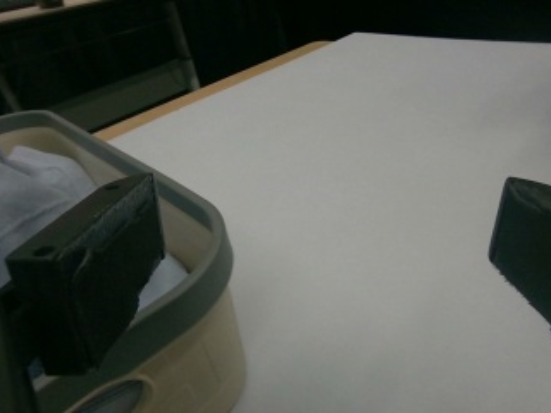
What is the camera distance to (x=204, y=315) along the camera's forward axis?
125 millimetres

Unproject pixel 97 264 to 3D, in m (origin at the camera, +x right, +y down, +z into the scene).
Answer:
(-0.032, 0.011, 0.070)

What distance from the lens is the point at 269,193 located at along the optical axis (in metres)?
0.308

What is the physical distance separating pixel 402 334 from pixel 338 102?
1.020ft

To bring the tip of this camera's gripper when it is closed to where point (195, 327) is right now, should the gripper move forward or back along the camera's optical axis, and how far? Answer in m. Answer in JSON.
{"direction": "forward", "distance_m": 0.025}

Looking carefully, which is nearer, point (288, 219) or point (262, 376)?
point (262, 376)

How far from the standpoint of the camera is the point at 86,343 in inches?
2.62

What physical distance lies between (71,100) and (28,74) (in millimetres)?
167

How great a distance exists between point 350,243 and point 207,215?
12.3 centimetres

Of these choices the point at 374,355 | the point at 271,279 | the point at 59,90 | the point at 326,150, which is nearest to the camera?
the point at 374,355

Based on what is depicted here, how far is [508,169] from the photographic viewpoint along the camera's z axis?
0.279 meters

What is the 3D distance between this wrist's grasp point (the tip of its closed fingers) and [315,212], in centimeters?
16.7

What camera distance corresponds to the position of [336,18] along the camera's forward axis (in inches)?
59.47

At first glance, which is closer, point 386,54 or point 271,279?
point 271,279

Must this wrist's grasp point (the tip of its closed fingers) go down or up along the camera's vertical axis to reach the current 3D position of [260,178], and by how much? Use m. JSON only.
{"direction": "up", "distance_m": 0.027}

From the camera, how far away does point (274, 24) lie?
2602 millimetres

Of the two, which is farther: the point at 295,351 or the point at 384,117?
the point at 384,117

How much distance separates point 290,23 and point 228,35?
3.007ft

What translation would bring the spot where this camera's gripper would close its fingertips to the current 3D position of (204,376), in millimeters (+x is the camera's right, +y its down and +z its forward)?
(-46, 65, 38)

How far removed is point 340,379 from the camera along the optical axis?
0.174 metres

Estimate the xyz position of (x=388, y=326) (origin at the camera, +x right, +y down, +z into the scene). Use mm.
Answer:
(59, 63, 191)

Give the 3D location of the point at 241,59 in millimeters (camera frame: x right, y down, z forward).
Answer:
(-221, -989, 2526)

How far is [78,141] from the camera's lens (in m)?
0.268

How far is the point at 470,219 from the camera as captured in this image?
9.57 inches

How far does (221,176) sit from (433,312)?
216 millimetres

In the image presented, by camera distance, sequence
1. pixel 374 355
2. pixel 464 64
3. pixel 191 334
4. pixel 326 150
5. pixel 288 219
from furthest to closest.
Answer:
pixel 464 64, pixel 326 150, pixel 288 219, pixel 374 355, pixel 191 334
